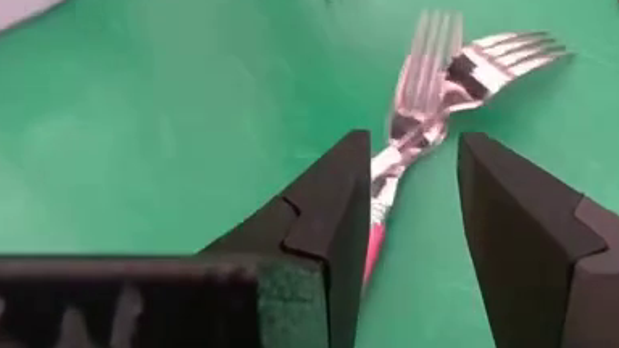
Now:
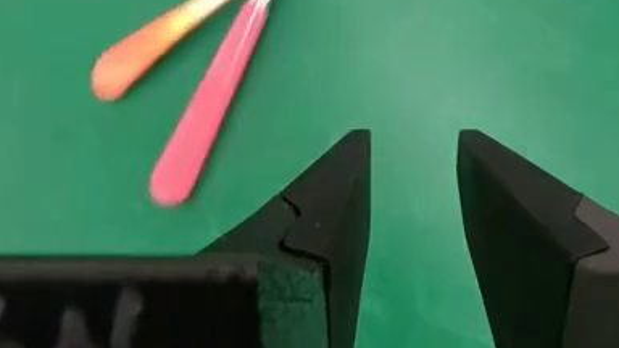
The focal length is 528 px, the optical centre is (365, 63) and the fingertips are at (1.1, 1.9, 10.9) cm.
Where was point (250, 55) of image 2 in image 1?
[373, 266]
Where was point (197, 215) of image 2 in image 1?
out of view
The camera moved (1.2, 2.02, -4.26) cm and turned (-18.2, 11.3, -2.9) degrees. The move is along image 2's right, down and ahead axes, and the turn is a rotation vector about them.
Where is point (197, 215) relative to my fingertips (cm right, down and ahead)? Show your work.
In image 1: out of view, so can't triangulate
Depth by eye ≈ 23.1 cm
Right of the camera = (x - centre x) · depth / focal length = (197 - 365) · 23.1 / 528 = -7.4 cm
Down from the camera = (y - centre y) · depth / focal length = (215 - 63) · 23.1 / 528 = 6.7 cm
From the fingertips = (right, down, depth) - fingertips = (-7.4, 6.7, 23.1) - (1.1, 1.9, 10.9) = (-8.5, 4.8, 12.2) cm
Would closing now pinch that exact spot? no
